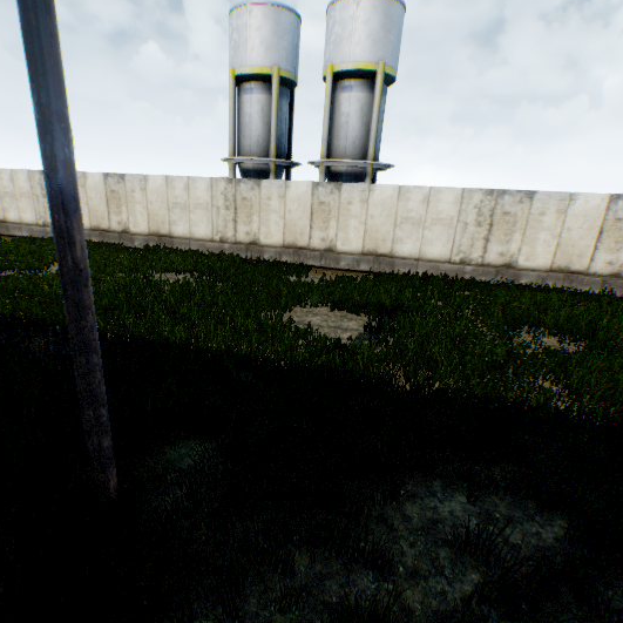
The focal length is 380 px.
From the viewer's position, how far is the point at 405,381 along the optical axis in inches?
264

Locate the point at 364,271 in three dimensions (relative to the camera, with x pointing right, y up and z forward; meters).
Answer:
(2.43, 1.85, 17.93)

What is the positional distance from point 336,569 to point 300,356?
3913 millimetres

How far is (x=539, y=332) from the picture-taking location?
1000cm

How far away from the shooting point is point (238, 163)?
78.7 ft

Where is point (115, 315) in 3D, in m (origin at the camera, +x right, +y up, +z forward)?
(-4.87, -0.08, 9.02)

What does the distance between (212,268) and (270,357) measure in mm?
8657

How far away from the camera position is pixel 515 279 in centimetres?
1592

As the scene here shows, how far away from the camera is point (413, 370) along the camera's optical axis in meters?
7.22

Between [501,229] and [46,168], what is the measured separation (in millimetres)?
16181

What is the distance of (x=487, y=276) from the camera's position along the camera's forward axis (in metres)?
16.1

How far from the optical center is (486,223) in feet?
51.4

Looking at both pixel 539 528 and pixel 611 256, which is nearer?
pixel 539 528

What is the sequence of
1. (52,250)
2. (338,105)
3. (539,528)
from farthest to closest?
(338,105)
(52,250)
(539,528)

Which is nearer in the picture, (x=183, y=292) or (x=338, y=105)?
(x=183, y=292)

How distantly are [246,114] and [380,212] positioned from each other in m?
11.8

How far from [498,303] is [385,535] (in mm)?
9281

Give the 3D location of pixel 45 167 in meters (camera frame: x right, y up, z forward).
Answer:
(-1.87, 1.01, 2.57)

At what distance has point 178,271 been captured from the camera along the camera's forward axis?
46.6 ft

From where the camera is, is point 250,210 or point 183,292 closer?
point 183,292

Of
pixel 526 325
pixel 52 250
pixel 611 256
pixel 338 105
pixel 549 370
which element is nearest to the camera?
pixel 549 370

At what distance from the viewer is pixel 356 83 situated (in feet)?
68.8

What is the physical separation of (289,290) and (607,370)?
8.41 meters
